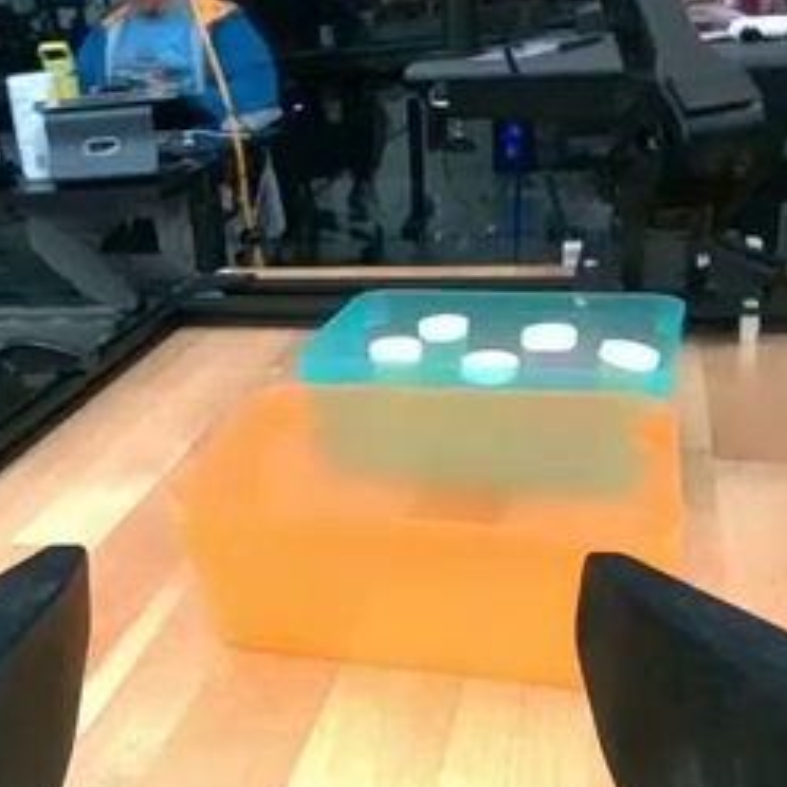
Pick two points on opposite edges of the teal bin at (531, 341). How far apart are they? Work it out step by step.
Real span ≈ 18.3 cm
Edge pixels: (316, 333), (678, 347)
Apparent span = √((678 - 316)² + (347 - 333)²) = 362 px
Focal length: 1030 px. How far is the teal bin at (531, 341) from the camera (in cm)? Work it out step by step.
Distance = focal length × real span / apparent span = 1030 × 18.3 / 362 = 52.1 cm
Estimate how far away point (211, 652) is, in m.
0.419
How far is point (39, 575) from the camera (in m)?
0.097
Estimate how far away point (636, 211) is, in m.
0.678
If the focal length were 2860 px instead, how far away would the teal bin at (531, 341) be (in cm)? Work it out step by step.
Distance = focal length × real span / apparent span = 2860 × 18.3 / 362 = 144.6 cm
